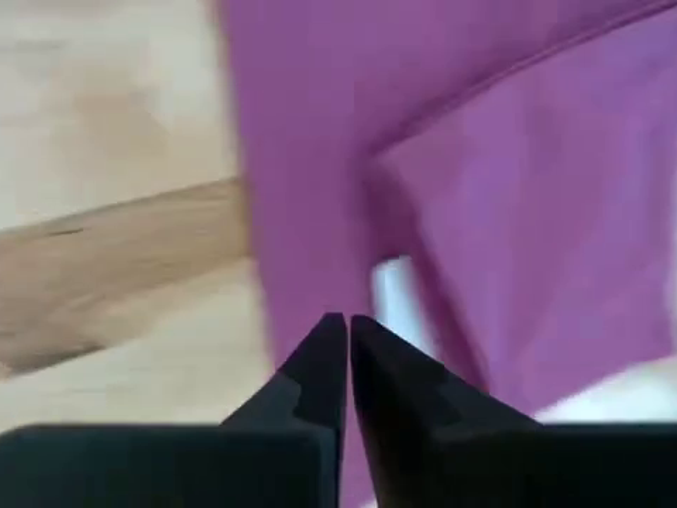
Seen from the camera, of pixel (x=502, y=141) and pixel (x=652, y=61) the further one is pixel (x=652, y=61).
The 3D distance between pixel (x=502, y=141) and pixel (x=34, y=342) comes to 18 cm.
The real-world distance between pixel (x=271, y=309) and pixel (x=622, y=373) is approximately 21 cm.
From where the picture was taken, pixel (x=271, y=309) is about 16 cm away.
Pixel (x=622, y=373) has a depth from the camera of 26 cm.
